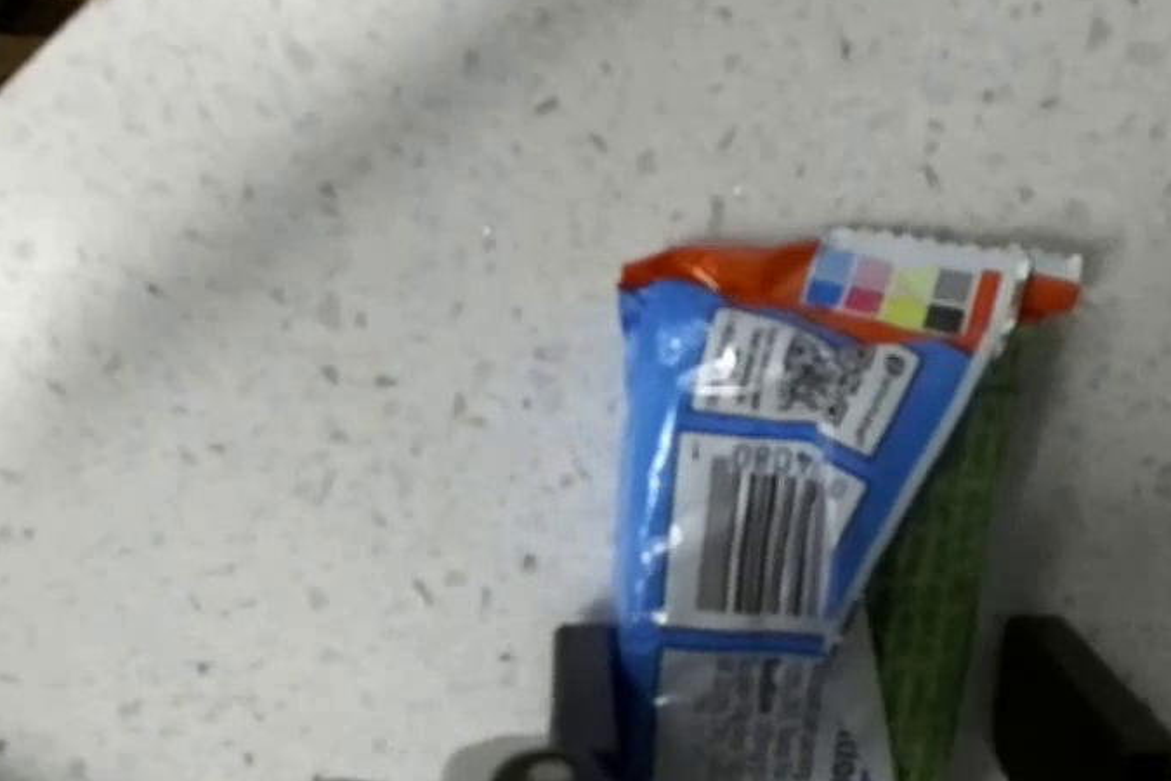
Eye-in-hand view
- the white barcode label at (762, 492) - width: 1.9 cm.
